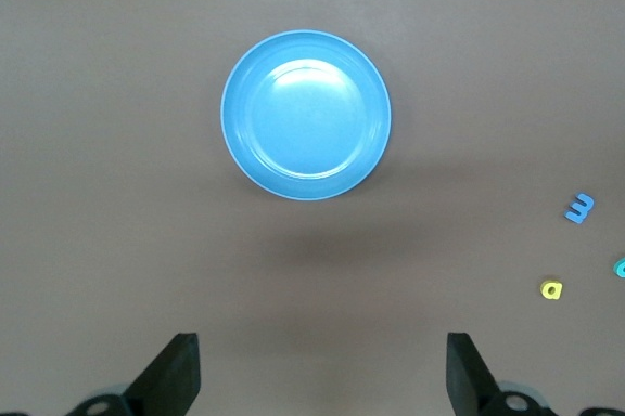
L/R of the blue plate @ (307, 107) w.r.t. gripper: left
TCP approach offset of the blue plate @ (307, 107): 35.1 cm
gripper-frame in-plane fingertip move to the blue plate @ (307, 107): left: 4.2 cm; up: 12.3 cm
